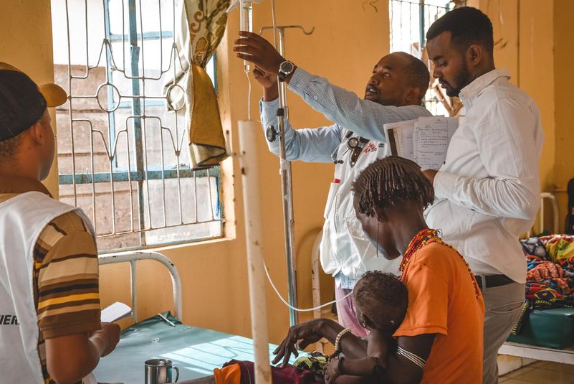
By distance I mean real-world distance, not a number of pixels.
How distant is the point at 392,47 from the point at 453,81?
2.82 m

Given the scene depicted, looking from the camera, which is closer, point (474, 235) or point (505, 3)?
point (474, 235)

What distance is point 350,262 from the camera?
244 centimetres

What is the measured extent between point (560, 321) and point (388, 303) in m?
2.69

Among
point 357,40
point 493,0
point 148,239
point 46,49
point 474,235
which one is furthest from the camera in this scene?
point 493,0

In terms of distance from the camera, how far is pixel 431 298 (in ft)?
4.69

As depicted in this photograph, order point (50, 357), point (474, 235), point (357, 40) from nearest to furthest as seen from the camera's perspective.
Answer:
point (50, 357)
point (474, 235)
point (357, 40)

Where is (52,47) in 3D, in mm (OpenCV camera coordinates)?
(-1162, -714, 2987)

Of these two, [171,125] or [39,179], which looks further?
[171,125]

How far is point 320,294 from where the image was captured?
4134 millimetres

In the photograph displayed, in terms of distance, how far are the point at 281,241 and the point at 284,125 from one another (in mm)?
1491

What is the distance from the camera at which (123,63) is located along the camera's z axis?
3363 millimetres

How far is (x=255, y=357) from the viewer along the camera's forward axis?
884mm

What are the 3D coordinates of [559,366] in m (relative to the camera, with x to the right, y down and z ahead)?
(1.97, 1.26, 4.55)

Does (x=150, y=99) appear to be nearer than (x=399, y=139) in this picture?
No

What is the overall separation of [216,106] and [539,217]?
12.0ft

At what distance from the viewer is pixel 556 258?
4628 mm

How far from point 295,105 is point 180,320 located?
1.59 m

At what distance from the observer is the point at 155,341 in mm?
2948

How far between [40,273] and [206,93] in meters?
2.31

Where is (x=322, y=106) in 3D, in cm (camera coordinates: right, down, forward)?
(13, -32, 231)

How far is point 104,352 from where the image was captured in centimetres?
122

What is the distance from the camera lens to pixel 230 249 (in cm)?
373
